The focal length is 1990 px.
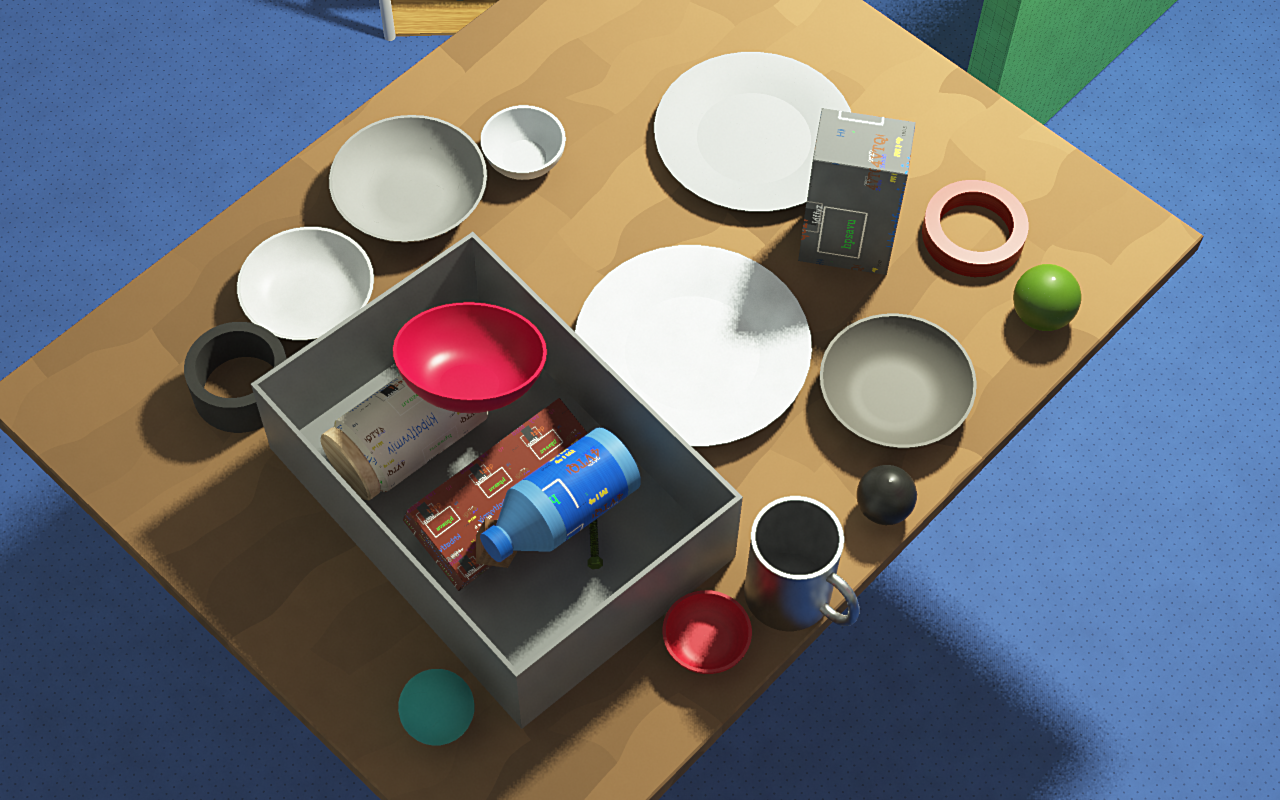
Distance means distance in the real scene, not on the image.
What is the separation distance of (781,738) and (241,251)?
94.6 cm

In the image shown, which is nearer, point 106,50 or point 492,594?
point 492,594

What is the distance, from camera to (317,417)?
1.932m

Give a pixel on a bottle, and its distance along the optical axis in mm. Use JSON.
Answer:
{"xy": [563, 496], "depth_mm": 1750}

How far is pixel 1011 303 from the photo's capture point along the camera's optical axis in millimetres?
2014

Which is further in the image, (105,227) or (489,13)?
(105,227)

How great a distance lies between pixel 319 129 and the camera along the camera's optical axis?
2.982m

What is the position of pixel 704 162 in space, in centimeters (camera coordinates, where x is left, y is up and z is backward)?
(-6.8, 25.0, -209.3)

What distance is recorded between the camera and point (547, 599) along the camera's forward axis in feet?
6.026

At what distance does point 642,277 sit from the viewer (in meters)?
2.006

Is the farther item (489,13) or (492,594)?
(489,13)

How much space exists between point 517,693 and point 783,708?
876 mm

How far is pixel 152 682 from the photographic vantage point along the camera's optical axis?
252.8cm

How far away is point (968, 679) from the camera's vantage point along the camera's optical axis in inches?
100.18

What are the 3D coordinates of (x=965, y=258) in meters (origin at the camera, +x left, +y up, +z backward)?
(-0.329, 0.143, -2.012)

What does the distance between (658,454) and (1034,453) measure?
3.306 feet

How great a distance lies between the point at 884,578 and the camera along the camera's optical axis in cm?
261.6

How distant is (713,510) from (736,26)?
24.96 inches
